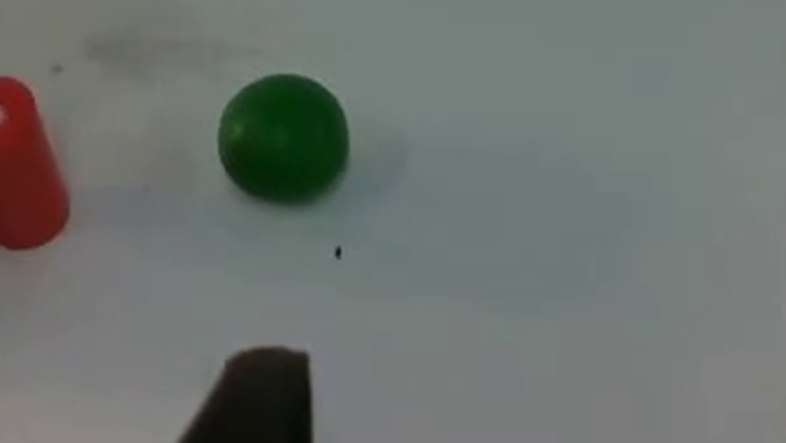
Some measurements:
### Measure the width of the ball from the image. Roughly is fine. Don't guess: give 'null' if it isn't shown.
Roughly 4 cm.

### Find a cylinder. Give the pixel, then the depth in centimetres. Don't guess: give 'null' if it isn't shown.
(5,161), 44 cm

